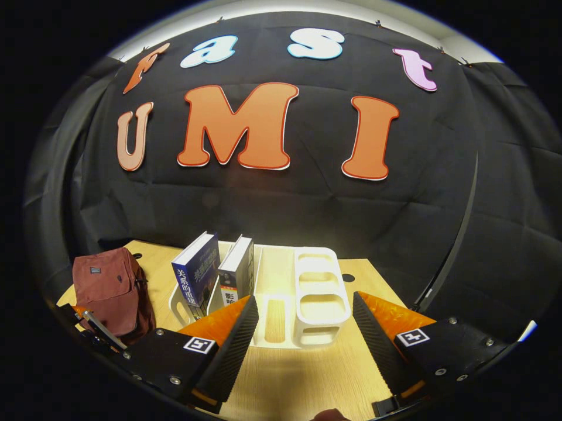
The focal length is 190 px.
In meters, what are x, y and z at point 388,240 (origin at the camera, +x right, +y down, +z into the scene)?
(0.400, 0.127, 0.618)

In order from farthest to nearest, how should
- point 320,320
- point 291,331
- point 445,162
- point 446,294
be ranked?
point 446,294 → point 445,162 → point 291,331 → point 320,320

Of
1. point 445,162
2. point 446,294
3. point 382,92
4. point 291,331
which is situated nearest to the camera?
point 291,331

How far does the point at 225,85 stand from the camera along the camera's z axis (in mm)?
428

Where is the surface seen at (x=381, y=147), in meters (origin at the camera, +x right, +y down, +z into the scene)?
(0.295, -0.216, 0.475)

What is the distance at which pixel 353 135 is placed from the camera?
47.0 centimetres

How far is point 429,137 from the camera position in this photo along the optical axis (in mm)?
448

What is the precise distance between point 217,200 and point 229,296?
373mm

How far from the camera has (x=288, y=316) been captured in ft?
1.329

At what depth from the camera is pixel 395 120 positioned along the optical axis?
44.1 centimetres

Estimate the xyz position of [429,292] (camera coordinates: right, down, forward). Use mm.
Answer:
(763, 485, 662)

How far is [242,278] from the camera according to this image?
0.322 metres

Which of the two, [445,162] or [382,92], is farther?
[445,162]

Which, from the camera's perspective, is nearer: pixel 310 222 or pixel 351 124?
pixel 351 124

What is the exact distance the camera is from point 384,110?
0.430 meters

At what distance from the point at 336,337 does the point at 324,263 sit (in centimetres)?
19.1

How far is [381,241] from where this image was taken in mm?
625

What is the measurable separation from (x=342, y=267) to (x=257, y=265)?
347 millimetres

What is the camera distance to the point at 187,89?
1.405 ft

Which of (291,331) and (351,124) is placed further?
(351,124)

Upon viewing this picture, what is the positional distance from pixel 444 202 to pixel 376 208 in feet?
1.035

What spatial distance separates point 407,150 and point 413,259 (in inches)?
20.15

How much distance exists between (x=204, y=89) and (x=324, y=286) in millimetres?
682
